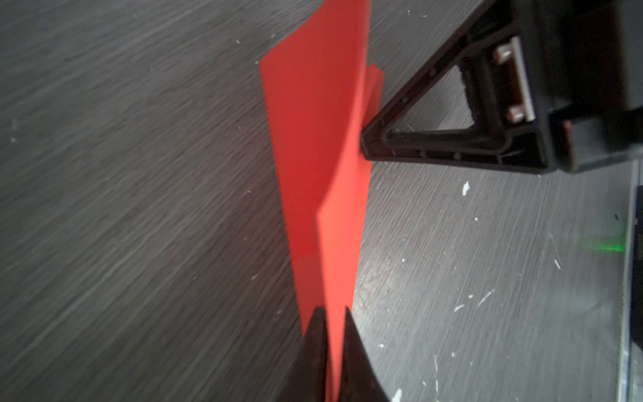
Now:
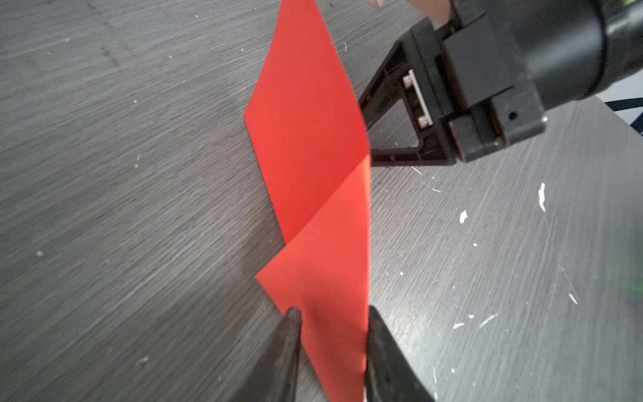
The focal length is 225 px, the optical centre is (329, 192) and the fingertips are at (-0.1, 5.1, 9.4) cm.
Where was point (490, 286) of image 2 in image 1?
[488, 262]
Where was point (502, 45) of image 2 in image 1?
out of view
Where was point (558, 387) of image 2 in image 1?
[540, 349]
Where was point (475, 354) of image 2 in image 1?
[473, 334]
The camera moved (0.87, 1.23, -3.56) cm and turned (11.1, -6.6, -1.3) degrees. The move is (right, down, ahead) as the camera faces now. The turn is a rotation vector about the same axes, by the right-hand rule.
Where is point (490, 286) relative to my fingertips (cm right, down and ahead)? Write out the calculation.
Same point in image 1: (488, 262)
Lens distortion: small
With the camera's turn undone = (488, 262) rotated by (-11.1, 6.6, 1.3) degrees = (546, 329)
Disparity in x = 546 − 490 = 56 px
Pixels from centre = 546 − 329 = 217 px
Depth = (focal length × move right − pixels from centre × move ahead) / disparity = (225 × 0.87 − 217 × (-3.56)) / 56 = (195.75 − (-772.52)) / 56 = 968.27 / 56 = 17.3 cm
Right of the camera ≈ 12.4 cm
Down from the camera ≈ 6.8 cm
From the fingertips = (right, down, depth) − fingertips = (12.4, 6.8, 17.3) − (-0.1, 5.1, 9.4) = (12.5, 1.7, 7.9) cm
Between the fingers? no
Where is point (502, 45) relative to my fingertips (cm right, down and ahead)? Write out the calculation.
Same point in image 1: out of view, so can't triangulate
Depth by eye ≈ 7.9 cm
Right of the camera ≈ 6.1 cm
Down from the camera ≈ -4.8 cm
From the fingertips = (right, down, depth) − fingertips = (6.1, -4.8, 7.9) − (-0.1, 5.1, 9.4) = (6.2, -9.9, -1.5) cm
Between the fingers? no
